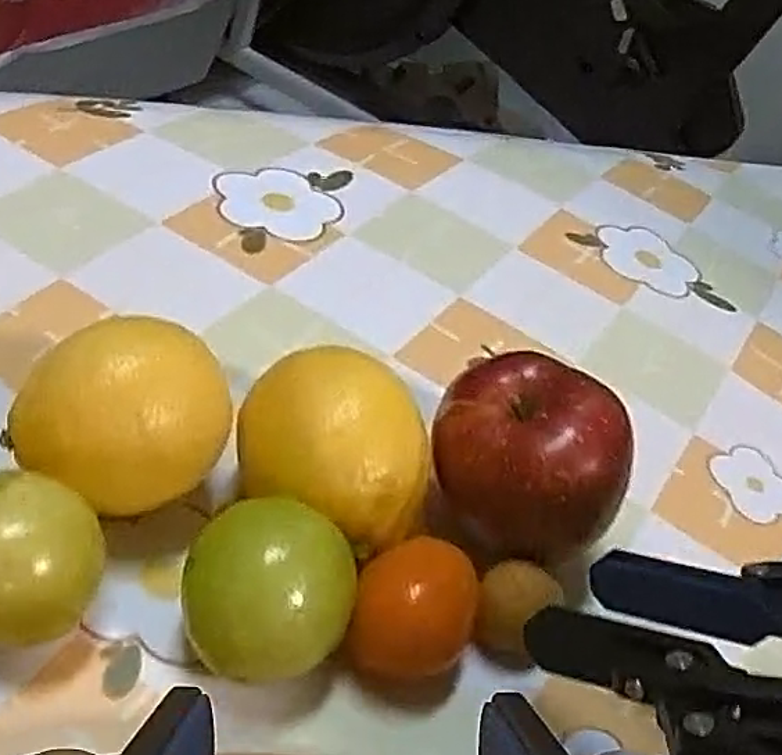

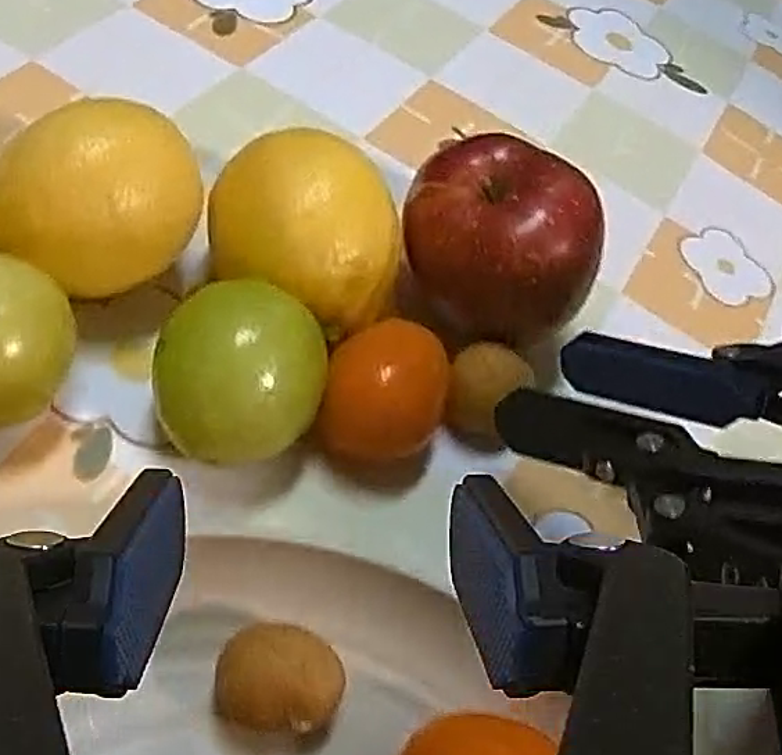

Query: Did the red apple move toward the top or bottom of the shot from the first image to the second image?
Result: Top.
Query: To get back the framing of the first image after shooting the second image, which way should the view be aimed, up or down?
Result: Up.
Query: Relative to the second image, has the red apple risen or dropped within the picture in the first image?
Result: Dropped.
